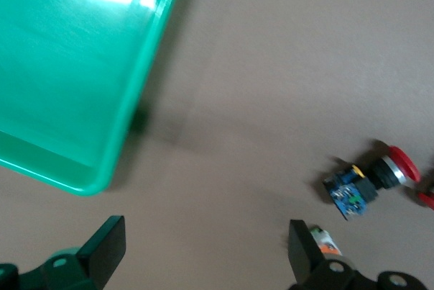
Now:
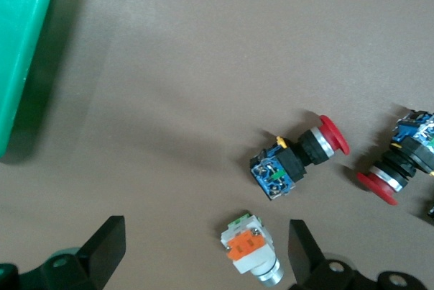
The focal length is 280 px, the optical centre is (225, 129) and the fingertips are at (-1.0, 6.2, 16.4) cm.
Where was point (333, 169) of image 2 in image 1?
[401, 192]
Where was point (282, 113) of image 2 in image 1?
[352, 142]
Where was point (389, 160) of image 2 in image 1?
out of view
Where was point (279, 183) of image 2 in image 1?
[354, 205]
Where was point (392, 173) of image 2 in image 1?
out of view
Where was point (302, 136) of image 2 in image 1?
[373, 163]
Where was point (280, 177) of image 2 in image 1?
[356, 200]
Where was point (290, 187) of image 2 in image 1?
[364, 209]
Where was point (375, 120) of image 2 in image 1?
out of view
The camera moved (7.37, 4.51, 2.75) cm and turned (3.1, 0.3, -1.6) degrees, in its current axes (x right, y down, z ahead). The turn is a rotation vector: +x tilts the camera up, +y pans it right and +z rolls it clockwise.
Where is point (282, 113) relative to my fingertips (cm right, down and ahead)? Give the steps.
Match in image 1: (352, 142)
Lens distortion: small
Without the rotation = (352, 142) rotated by (-3.1, -0.3, 1.6) degrees = (350, 161)
Parallax in x = 350 - 282 = 68 px
Pixels from centre = 350 - 225 = 125 px
Depth = (focal length × move right - pixels from centre × move ahead) / parallax = (280 × 7.37 - 125 × 2.75) / 68 = (2063.6 - 343.75) / 68 = 1719.85 / 68 = 25.3 cm
Right of the camera = (x - centre x) × depth / focal length = (282 - 225) × 25.3 / 280 = 5.2 cm
Down from the camera = (y - centre y) × depth / focal length = (113 - 129) × 25.3 / 280 = -1.4 cm
Offset = (right, down, depth) - fingertips = (5.2, -1.4, 25.3) - (-1.0, 6.2, 16.4) = (6.2, -7.6, 8.9) cm
Between the fingers? no
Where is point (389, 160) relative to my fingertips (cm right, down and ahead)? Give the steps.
Match in image 1: out of view, so can't triangulate
Depth ≈ 22.8 cm
Right of the camera ≈ 13.6 cm
Down from the camera ≈ 2.6 cm
Offset = (right, down, depth) - fingertips = (13.6, 2.6, 22.8) - (-1.0, 6.2, 16.4) = (14.6, -3.6, 6.4) cm
Between the fingers? no
